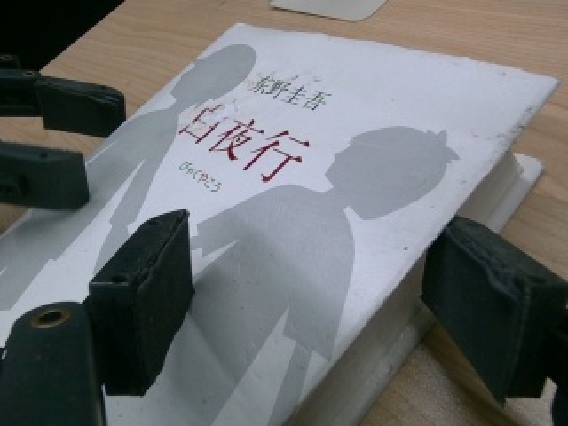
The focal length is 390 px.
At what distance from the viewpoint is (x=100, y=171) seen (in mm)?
157

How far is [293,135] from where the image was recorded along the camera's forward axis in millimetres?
123

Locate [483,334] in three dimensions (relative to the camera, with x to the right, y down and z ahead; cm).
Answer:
(3.7, 2.3, 7.2)

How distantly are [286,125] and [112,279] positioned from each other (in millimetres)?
81

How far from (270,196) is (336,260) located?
24mm

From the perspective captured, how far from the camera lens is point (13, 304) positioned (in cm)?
11.8

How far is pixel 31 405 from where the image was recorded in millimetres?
47

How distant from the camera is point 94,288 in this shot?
6.3cm

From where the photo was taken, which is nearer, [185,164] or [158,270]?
[158,270]

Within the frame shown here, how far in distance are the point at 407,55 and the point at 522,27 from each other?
87 millimetres

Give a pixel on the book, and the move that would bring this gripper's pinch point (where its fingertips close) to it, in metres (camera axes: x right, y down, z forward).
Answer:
[327, 178], offset (0.004, -0.015, -0.016)

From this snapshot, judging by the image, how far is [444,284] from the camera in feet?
0.270

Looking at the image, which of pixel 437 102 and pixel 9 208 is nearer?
pixel 437 102

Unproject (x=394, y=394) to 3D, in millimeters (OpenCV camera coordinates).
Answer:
(32, 52, 111)

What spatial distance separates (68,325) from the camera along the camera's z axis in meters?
0.060

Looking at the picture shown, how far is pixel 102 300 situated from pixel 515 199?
12.5cm

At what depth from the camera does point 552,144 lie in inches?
5.34
